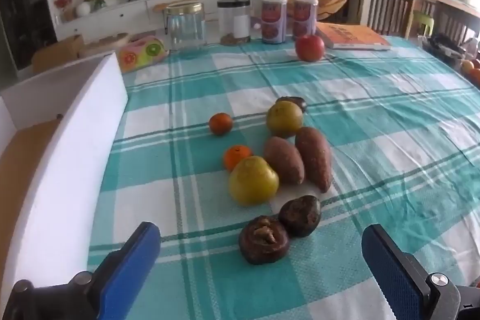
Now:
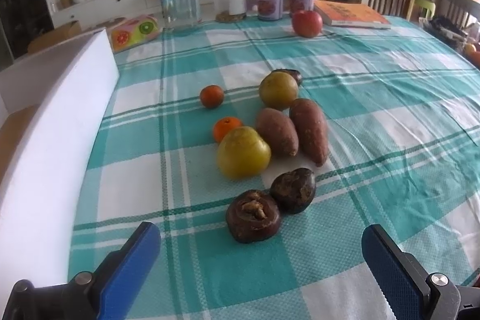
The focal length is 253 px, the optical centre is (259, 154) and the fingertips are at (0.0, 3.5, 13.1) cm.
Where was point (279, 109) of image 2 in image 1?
[286, 137]
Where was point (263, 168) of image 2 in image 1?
[272, 195]
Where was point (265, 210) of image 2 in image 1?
[275, 235]
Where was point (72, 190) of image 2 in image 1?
[87, 212]
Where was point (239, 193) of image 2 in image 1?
[250, 219]
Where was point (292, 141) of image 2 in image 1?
[298, 170]
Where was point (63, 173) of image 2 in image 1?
[79, 197]
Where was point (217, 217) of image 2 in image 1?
[230, 241]
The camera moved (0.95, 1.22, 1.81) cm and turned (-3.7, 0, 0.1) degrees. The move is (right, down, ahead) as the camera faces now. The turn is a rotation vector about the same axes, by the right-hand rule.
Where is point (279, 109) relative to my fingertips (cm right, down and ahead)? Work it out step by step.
Match in image 1: (286, 137)
Lens distortion: too large to triangulate
Estimated depth ≈ 30.4 cm
Right of the camera = (x - centre x) × depth / focal length = (279 - 259) × 30.4 / 253 = 2.4 cm
Down from the camera = (y - centre y) × depth / focal length = (109 - 154) × 30.4 / 253 = -5.4 cm
From the fingertips = (right, down, depth) - fingertips = (2.4, -5.4, 30.4) - (0.0, 3.5, 13.1) = (2.4, -8.9, 17.3) cm
Between the fingers? no
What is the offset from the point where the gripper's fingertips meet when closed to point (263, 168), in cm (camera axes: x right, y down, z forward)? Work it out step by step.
Match in image 1: (272, 195)
Lens distortion: too large to triangulate
Estimated depth ≈ 23.8 cm
Right of the camera = (x - centre x) × depth / focal length = (263 - 259) × 23.8 / 253 = 0.4 cm
Down from the camera = (y - centre y) × depth / focal length = (168 - 154) × 23.8 / 253 = 1.3 cm
From the fingertips = (right, down, depth) - fingertips = (0.4, 1.3, 23.8) - (0.0, 3.5, 13.1) = (0.4, -2.2, 10.7) cm
Between the fingers? no
